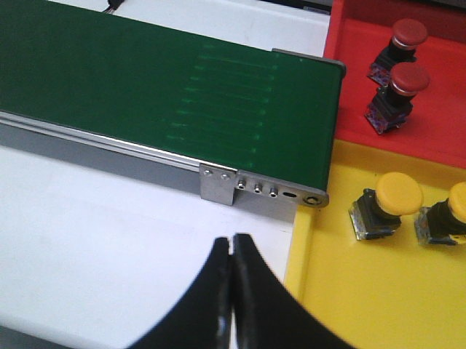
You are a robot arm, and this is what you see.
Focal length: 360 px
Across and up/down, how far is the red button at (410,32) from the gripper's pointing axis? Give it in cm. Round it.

19cm to the right, 7cm up

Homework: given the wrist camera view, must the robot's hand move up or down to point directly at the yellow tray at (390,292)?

Down

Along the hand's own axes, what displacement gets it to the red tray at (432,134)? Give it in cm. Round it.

23cm to the right, 4cm down, 31cm forward

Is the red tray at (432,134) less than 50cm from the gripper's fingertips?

Yes

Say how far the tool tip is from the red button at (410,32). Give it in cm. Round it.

Approx. 38cm

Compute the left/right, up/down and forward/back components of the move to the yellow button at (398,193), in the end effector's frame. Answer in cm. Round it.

13cm to the right, 5cm down, 17cm forward

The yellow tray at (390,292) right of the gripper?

Yes

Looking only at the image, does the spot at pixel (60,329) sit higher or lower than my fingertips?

Lower

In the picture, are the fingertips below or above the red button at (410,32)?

Below

